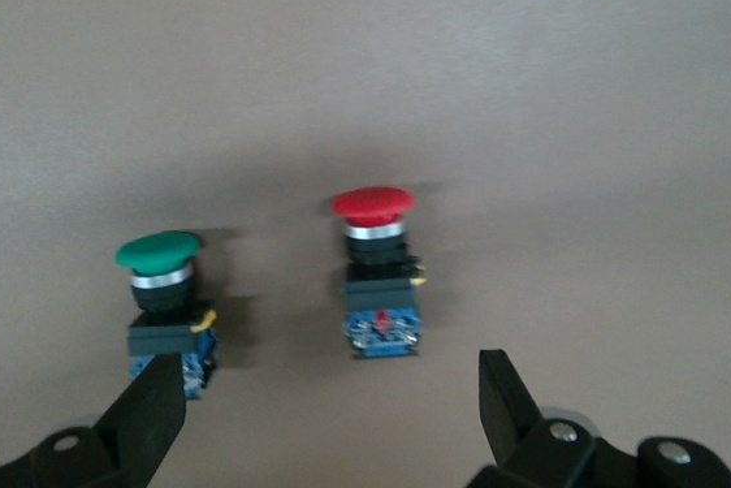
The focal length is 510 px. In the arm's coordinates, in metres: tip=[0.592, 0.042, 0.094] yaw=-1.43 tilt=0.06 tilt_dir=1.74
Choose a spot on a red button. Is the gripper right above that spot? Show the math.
Red button: at (377, 277)
Where the gripper would land: (348, 286)
Offset right in the image ≈ 0.014 m
Offset up in the image ≈ 0.003 m
Image right, in the arm's axes = (cos(yaw), sin(yaw)) = (cos(-1.43), sin(-1.43)) = (0.140, -0.990)
Image up, in the arm's axes = (-sin(yaw), cos(yaw)) = (0.990, 0.140)
Move = offset right · image right + offset up · image up = 0.014 · (0.140, -0.990) + 0.003 · (0.990, 0.140) = (0.005, -0.013) m
New position = tip + move = (0.592, 0.042) + (0.005, -0.013) = (0.597, 0.029) m
Distance to move = √(0.005² + (-0.013)²) = 0.014 m
Lined up (within 0.02 m)? 0.014 < 0.02, so yes
